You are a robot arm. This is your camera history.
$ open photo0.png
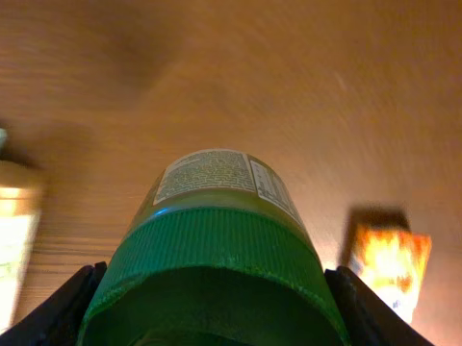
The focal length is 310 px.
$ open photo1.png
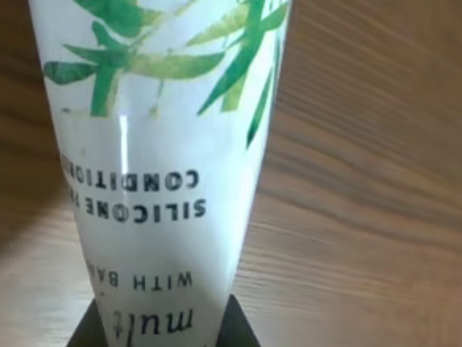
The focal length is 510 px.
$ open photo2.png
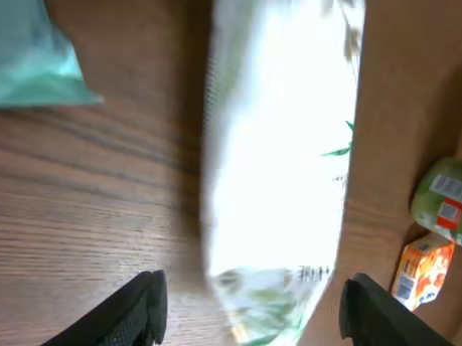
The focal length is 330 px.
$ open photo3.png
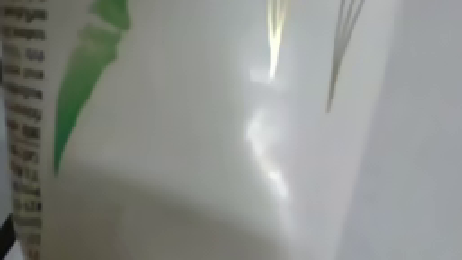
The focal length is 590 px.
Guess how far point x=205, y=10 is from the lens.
2.6 inches.
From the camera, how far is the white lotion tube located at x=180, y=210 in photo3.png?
2.6 inches or so.
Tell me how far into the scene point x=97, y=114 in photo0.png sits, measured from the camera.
I'd estimate 10.0 inches.
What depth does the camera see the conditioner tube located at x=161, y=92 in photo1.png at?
I'd say 1.9 inches.
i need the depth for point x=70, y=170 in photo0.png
Depth: 10.2 inches.
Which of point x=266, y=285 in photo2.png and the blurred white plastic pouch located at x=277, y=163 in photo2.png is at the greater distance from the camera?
Point x=266, y=285 in photo2.png is more distant.
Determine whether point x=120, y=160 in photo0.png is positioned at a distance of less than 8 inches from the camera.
no
